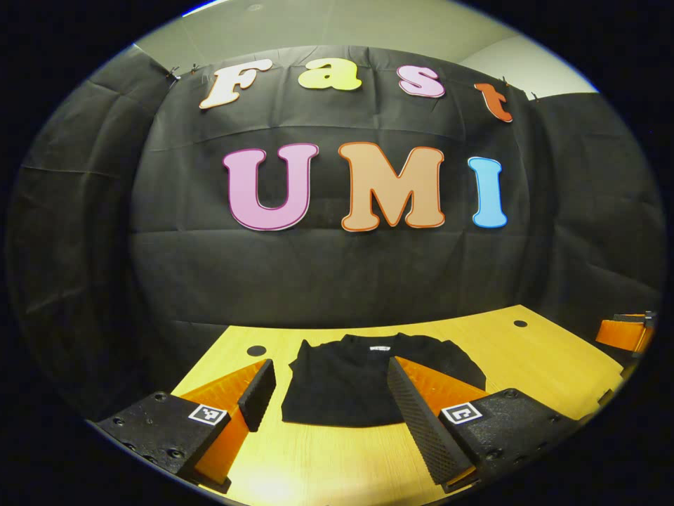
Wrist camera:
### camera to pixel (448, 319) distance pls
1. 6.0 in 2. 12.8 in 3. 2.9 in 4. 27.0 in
4

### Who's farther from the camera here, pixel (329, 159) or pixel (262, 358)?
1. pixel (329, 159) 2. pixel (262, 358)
1

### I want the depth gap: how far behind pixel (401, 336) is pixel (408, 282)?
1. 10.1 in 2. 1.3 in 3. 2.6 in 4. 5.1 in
4

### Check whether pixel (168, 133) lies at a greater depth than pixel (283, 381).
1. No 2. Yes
2

